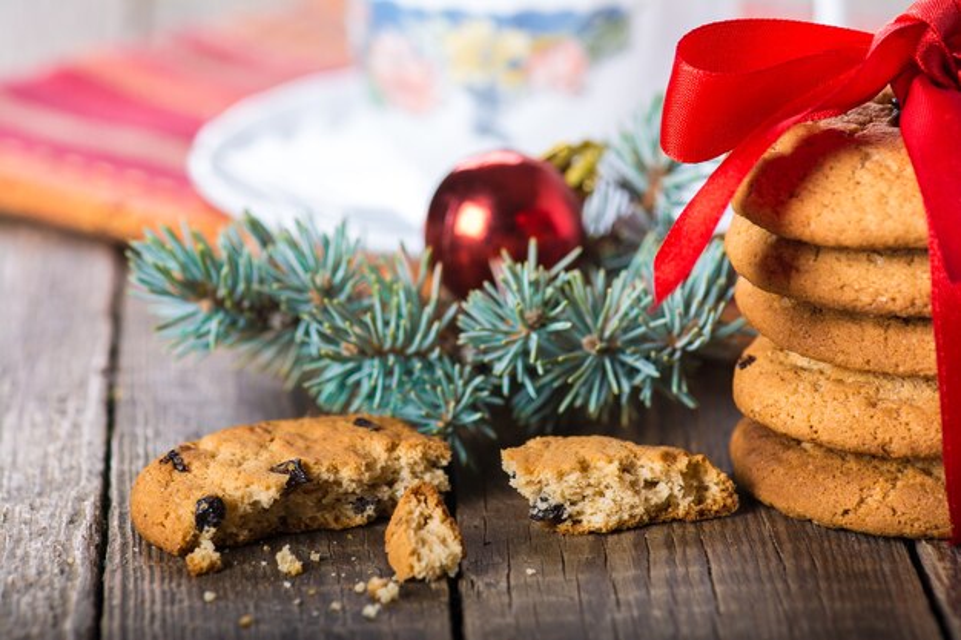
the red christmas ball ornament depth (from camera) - 53.2 centimetres
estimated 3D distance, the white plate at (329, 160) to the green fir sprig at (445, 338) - 16.9 centimetres
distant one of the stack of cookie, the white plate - the white plate
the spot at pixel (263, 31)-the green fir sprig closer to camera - the green fir sprig
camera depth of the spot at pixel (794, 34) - 47.6 centimetres
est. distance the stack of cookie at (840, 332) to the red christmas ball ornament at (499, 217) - 10.0 centimetres
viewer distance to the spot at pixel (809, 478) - 48.0 centimetres
